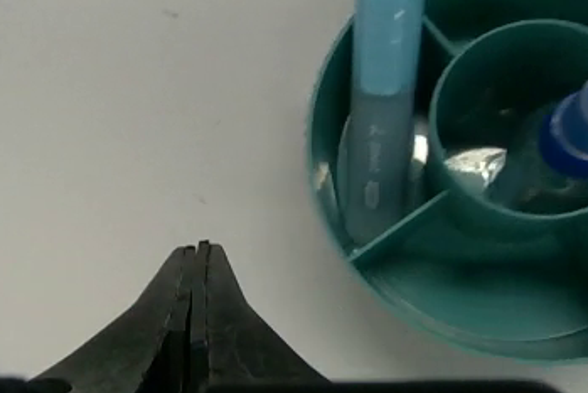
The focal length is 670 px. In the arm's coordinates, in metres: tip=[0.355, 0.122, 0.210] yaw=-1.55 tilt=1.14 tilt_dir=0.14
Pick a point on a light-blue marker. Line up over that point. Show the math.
Light-blue marker: at (390, 9)
Where the gripper would land: (317, 304)
Error right in the picture ≈ 0.045 m
Error up in the picture ≈ 0.089 m
Picture right, in the arm's axes = (cos(yaw), sin(yaw)) = (cos(-1.55), sin(-1.55)) = (0.021, -1.000)
Picture up, in the arm's axes = (-sin(yaw), cos(yaw)) = (1.000, 0.021)
Move = error right * picture right + error up * picture up = 0.045 * (0.021, -1.000) + 0.089 * (1.000, 0.021) = (0.090, -0.043) m
Target = tip + move = (0.355, 0.122) + (0.090, -0.043) = (0.445, 0.079) m
Distance to move = sqrt(0.090^2 + (-0.043)^2) = 0.100 m
Lined up already (within 0.02 m)? 0.100 >= 0.02, so no
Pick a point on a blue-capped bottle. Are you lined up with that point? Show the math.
Blue-capped bottle: at (573, 142)
Where the gripper would land: (317, 304)
Error right in the picture ≈ 0.089 m
Error up in the picture ≈ 0.031 m
Picture right, in the arm's axes = (cos(yaw), sin(yaw)) = (cos(-1.55), sin(-1.55)) = (0.021, -1.000)
Picture up, in the arm's axes = (-sin(yaw), cos(yaw)) = (1.000, 0.021)
Move = error right * picture right + error up * picture up = 0.089 * (0.021, -1.000) + 0.031 * (1.000, 0.021) = (0.033, -0.088) m
Target = tip + move = (0.355, 0.122) + (0.033, -0.088) = (0.388, 0.034) m
Distance to move = sqrt(0.033^2 + (-0.088)^2) = 0.094 m
Lined up (within 0.02 m)? 0.094 >= 0.02, so no
